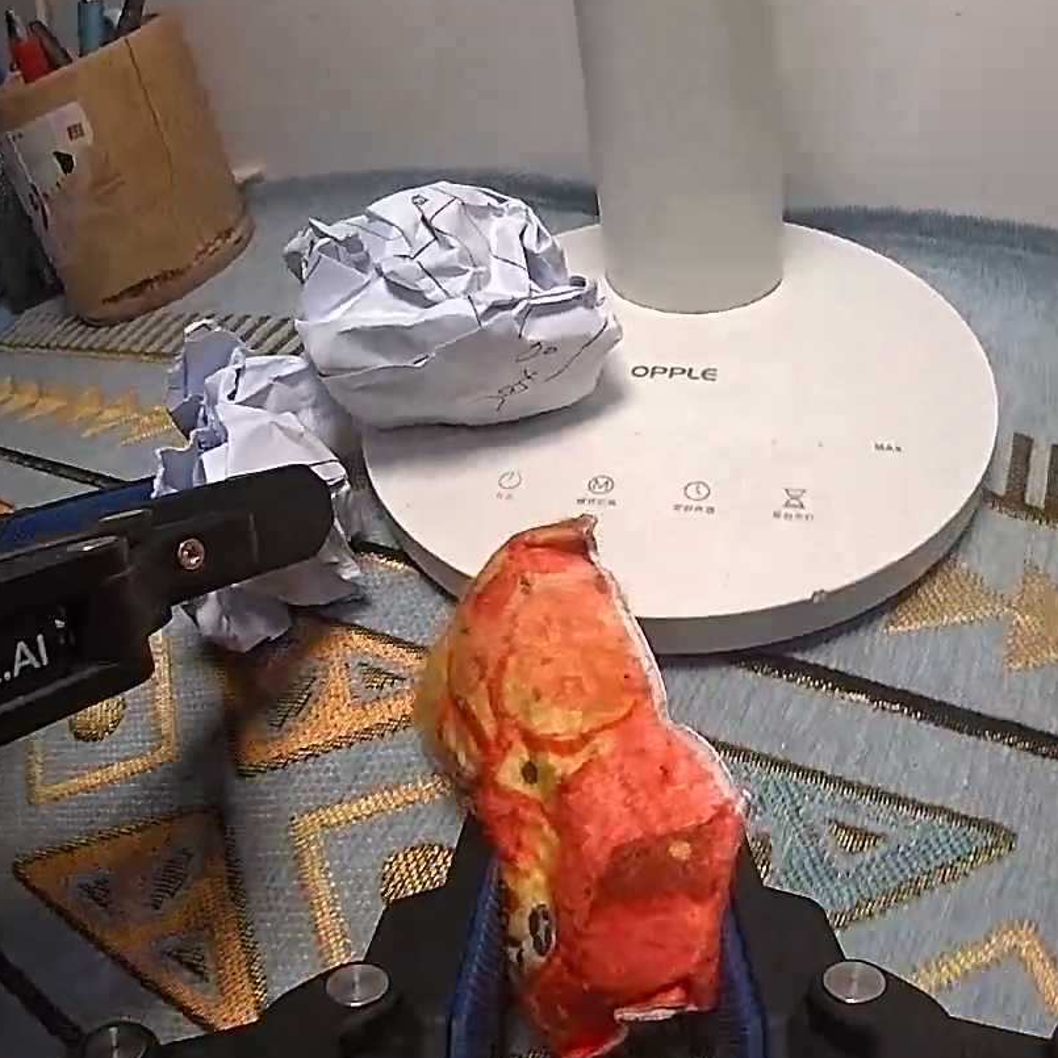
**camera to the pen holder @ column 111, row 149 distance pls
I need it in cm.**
about 23.2 cm

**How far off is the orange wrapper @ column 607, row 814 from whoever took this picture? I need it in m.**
about 0.100 m

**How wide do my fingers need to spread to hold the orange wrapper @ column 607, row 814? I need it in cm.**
about 3.2 cm

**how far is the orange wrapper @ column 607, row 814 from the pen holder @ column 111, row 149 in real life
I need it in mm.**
about 308 mm

